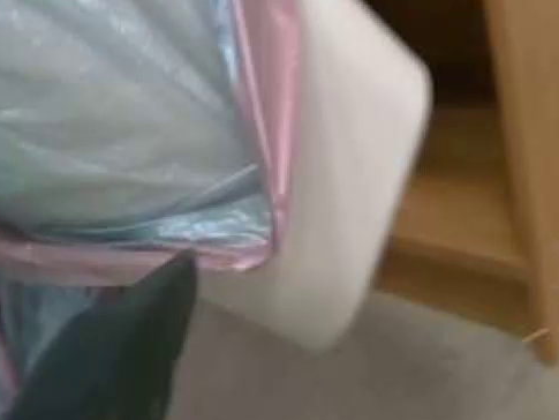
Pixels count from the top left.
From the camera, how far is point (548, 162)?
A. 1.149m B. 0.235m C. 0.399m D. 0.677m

C

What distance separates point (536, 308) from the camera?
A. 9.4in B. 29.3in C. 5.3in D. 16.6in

D

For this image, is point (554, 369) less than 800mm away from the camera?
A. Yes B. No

A

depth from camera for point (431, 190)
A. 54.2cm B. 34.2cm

A

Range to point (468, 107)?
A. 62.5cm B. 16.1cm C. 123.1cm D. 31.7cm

A

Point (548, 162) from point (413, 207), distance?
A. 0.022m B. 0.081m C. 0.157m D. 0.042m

C

